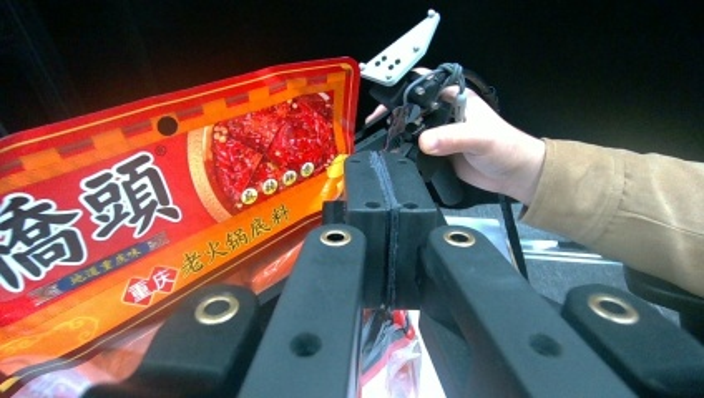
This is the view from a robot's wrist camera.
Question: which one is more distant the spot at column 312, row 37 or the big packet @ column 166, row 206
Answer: The spot at column 312, row 37

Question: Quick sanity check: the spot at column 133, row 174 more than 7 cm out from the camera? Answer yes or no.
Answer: Yes

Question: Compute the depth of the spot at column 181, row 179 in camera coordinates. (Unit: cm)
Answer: 15.5 cm

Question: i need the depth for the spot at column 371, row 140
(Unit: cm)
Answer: 34.5 cm

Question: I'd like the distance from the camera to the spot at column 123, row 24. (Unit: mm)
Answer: 1036 mm

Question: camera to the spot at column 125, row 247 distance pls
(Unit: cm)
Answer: 14.8 cm

